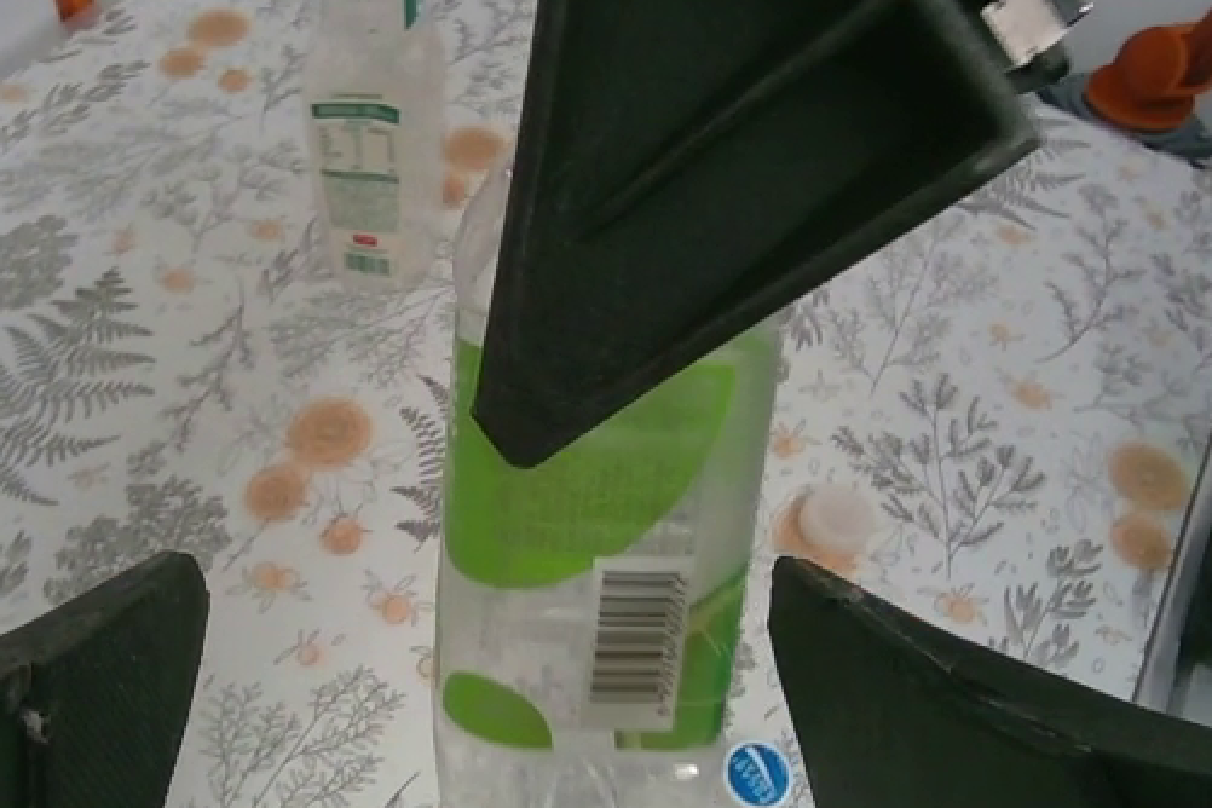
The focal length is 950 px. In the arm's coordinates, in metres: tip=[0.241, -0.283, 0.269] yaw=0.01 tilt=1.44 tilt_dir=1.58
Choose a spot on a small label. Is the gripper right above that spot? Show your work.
Small label: pixel (760, 777)
Going straight down, the gripper lands at: (481, 604)
Error right in the picture ≈ 0.114 m
Error up in the picture ≈ 0.031 m (measured parallel to the ground, though from here the point appears below the landing spot)
Picture right, in the arm's axes = (cos(yaw), sin(yaw)) = (cos(0.01), sin(0.01)) = (1.000, 0.010)
Picture up, in the arm's axes = (-sin(yaw), cos(yaw)) = (-0.010, 1.000)
Move = error right * picture right + error up * picture up = 0.114 * (1.000, 0.010) + 0.031 * (-0.010, 1.000) = (0.114, 0.032) m
Target = tip + move = (0.241, -0.283) + (0.114, 0.032) = (0.355, -0.251) m
Distance to move = sqrt(0.114^2 + 0.032^2) = 0.118 m
Lined up (within 0.02 m)? 0.118 >= 0.02, so no
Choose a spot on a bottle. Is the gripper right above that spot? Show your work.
Bottle: pixel (373, 83)
Going straight down, the gripper lands at: (481, 604)
Error right in the picture ≈ -0.046 m
Error up in the picture ≈ 0.290 m
Picture right, in the arm's axes = (cos(yaw), sin(yaw)) = (cos(0.01), sin(0.01)) = (1.000, 0.010)
Picture up, in the arm's axes = (-sin(yaw), cos(yaw)) = (-0.010, 1.000)
Move = error right * picture right + error up * picture up = -0.046 * (1.000, 0.010) + 0.290 * (-0.010, 1.000) = (-0.049, 0.290) m
Target = tip + move = (0.241, -0.283) + (-0.049, 0.290) = (0.192, 0.007) m
Distance to move = sqrt((-0.049)^2 + 0.290^2) = 0.294 m
Lined up (within 0.02 m)? 0.294 >= 0.02, so no
